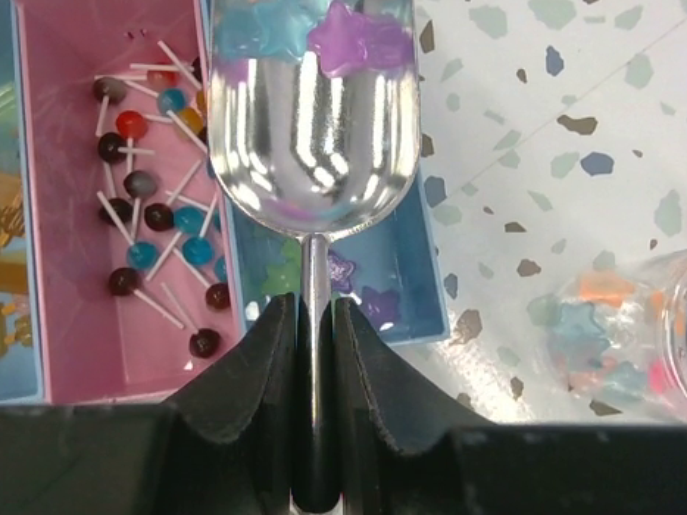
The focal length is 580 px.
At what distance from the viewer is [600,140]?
289mm

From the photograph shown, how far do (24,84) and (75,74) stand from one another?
45 mm

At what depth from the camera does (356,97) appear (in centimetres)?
14.3

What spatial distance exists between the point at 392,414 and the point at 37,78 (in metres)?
0.22

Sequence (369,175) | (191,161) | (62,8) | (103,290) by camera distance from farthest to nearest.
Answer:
(191,161) → (103,290) → (62,8) → (369,175)

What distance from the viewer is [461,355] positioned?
276 mm

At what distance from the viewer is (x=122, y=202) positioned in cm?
27.3

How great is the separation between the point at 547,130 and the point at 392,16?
0.17 metres

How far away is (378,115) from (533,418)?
7.30 inches

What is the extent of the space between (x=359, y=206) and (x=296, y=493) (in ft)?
0.22

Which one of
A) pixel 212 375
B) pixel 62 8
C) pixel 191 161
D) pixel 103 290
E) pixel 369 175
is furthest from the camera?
pixel 191 161

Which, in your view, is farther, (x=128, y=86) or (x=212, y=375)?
(x=128, y=86)

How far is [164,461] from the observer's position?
3.7 centimetres

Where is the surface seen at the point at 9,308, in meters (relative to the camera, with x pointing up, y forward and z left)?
(-0.025, 0.274, 0.162)

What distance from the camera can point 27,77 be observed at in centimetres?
22.1

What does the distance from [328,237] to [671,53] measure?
0.24 metres

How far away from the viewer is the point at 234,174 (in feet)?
0.47

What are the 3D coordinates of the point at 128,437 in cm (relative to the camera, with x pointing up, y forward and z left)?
(-1.1, 3.4, 1.3)

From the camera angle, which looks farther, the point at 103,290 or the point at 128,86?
the point at 128,86

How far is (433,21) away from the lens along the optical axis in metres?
0.30

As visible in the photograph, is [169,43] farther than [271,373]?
Yes

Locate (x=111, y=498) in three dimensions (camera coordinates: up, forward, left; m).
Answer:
(-0.013, 0.032, 0.013)

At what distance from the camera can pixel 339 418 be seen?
116 mm
